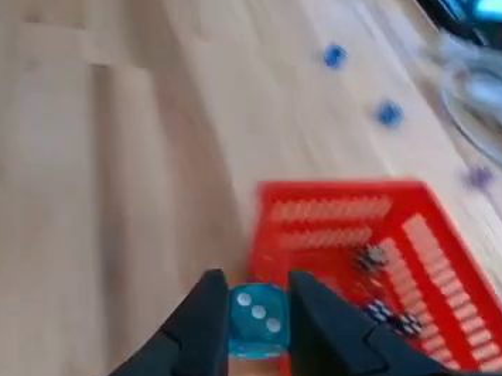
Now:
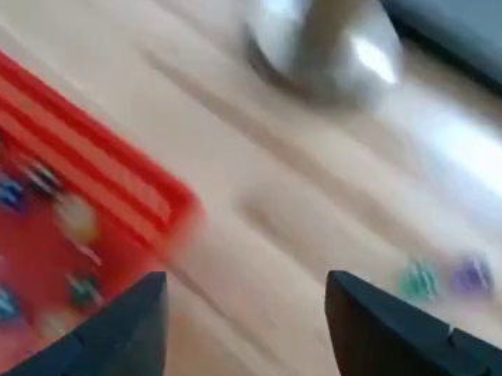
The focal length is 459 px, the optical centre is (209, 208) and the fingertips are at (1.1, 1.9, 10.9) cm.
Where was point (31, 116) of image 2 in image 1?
[430, 272]
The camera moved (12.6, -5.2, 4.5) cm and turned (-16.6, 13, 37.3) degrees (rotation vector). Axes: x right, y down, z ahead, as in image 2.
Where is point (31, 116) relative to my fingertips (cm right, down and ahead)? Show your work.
In image 1: (430, 272)
Lens distortion: small
With the camera's turn undone = (430, 272) rotated by (16.6, -13, -37.3) degrees = (277, 37)
Disparity in x = 277 − 31 = 246 px
Pixels from centre = 277 − 209 = 68 px
Depth = (focal length × move right − pixels from centre × move ahead) ÷ disparity = (459 × 12.6 − 68 × 4.5) ÷ 246 = (5783.4 − 306) ÷ 246 = 5477.4 ÷ 246 = 22.3 cm
Right of the camera = (x − centre x) × depth ÷ focal length = (31 − 209) × 22.3 ÷ 459 = -8.6 cm
Down from the camera = (y − centre y) × depth ÷ focal length = (116 − 208) × 22.3 ÷ 459 = -4.5 cm
From the fingertips = (right, down, depth) − fingertips = (-8.6, -4.5, 22.3) − (1.1, 1.9, 10.9) = (-9.7, -6.4, 11.4) cm
Is that point where the fingertips would close? no
